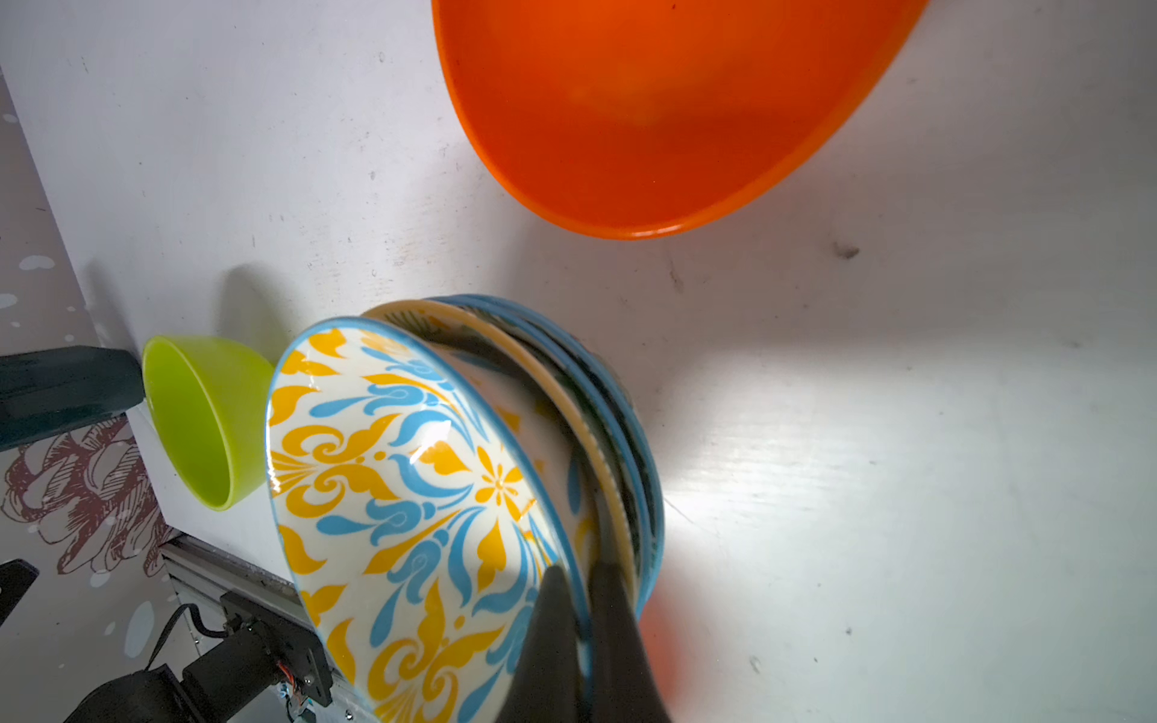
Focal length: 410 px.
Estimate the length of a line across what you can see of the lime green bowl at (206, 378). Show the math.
Physical span ≈ 10.8 cm
Edge pixels: (199, 499), (209, 336)
Span in the image = sqrt((209 - 199)^2 + (499 - 336)^2) = 163 px
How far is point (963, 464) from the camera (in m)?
0.123
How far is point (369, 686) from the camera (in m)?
0.129
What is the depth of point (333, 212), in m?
0.232
